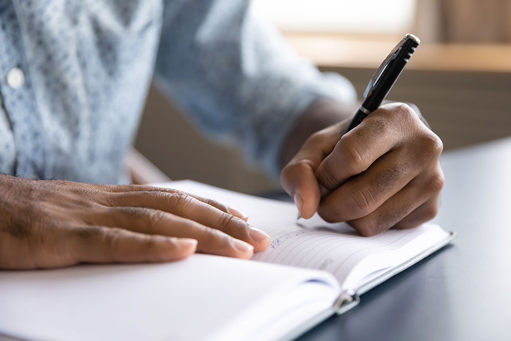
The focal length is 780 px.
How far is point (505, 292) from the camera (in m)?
0.387
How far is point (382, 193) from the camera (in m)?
0.438
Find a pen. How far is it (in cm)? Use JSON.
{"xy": [383, 79], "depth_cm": 45.7}
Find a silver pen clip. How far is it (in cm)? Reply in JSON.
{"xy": [384, 66], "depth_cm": 45.7}
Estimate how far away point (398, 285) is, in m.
0.396
